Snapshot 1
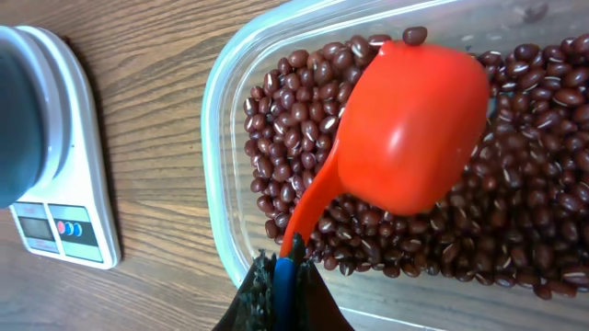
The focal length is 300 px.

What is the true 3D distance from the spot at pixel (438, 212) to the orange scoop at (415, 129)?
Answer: 4.6 cm.
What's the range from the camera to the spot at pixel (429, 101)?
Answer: 9.0 cm.
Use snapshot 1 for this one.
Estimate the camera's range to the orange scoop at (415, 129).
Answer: 9.0 cm.
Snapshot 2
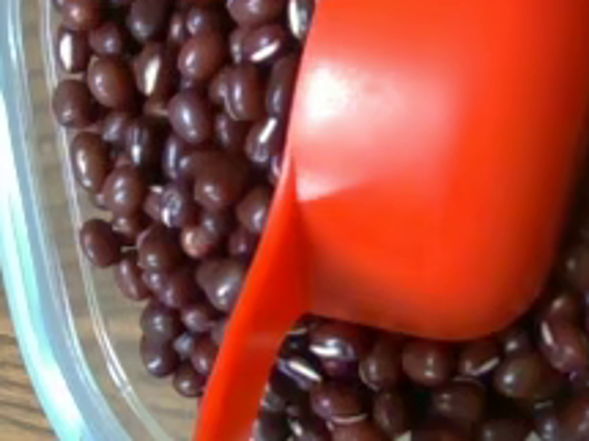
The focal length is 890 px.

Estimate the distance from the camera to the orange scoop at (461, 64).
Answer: 9.9 cm.
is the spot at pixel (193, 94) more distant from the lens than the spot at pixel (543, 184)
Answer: Yep.
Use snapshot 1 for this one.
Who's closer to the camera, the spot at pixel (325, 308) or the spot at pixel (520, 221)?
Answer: The spot at pixel (325, 308).
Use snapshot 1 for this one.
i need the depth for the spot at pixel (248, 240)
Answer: 20.5 cm.
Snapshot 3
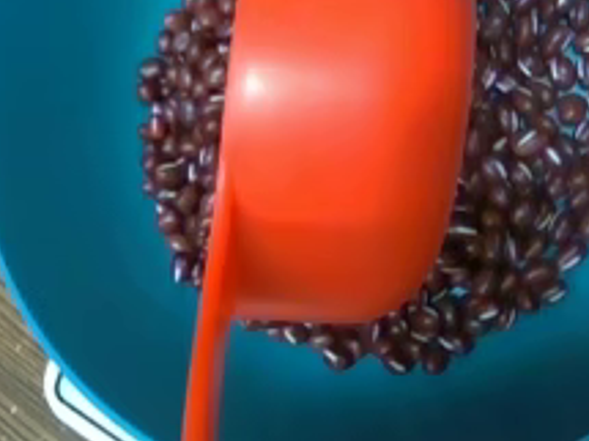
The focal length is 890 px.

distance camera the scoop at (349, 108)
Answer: 11.9 cm.
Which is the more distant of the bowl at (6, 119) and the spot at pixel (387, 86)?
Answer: The bowl at (6, 119).
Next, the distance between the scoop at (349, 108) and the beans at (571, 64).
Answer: 10.5 cm.
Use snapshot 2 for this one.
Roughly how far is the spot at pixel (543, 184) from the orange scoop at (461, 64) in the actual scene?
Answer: 1.7 cm.
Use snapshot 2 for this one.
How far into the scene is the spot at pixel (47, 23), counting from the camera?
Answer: 12.9 cm.
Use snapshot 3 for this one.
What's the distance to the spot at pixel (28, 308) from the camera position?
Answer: 18.9 cm.
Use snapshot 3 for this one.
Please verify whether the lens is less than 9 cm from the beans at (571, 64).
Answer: Nope.
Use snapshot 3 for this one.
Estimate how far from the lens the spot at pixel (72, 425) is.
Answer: 28.9 cm.
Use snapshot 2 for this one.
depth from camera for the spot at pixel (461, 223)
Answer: 10.2 cm.
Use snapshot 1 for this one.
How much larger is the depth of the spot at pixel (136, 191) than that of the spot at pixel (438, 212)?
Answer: 13.5 cm.
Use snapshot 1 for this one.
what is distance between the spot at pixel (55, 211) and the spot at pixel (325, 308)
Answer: 31.6 cm.
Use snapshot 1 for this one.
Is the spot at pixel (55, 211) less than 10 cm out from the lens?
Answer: Nope.
